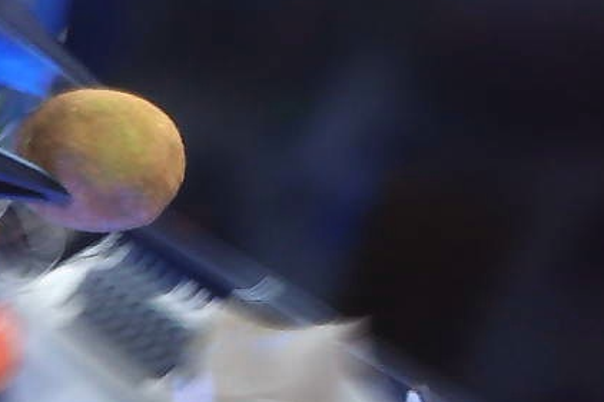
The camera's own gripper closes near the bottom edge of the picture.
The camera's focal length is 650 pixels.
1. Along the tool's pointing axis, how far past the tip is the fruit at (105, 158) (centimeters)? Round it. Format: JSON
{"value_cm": 13}
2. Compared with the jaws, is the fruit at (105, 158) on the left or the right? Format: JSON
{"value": "left"}
